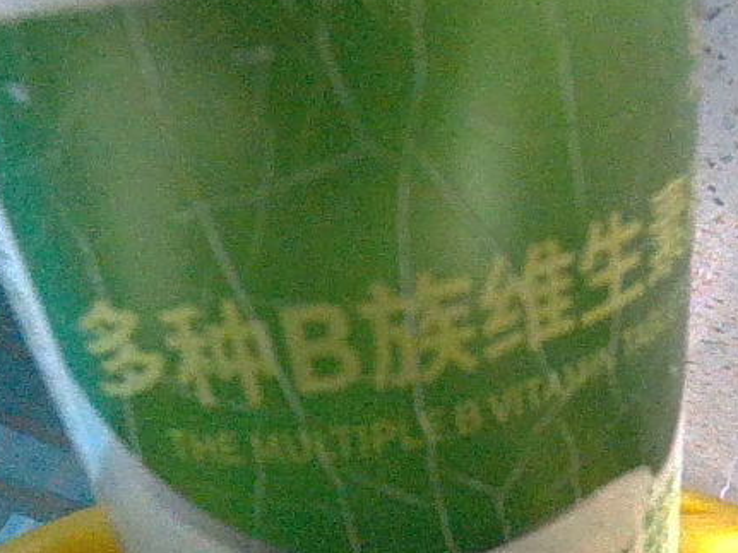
How much more distant than point (45, 538) is point (76, 478)?

34.7 cm

Let me know the depth of point (315, 305).

4.0 cm

quick q: point (721, 31) under 20 cm from the cam? Answer yes or no.

yes

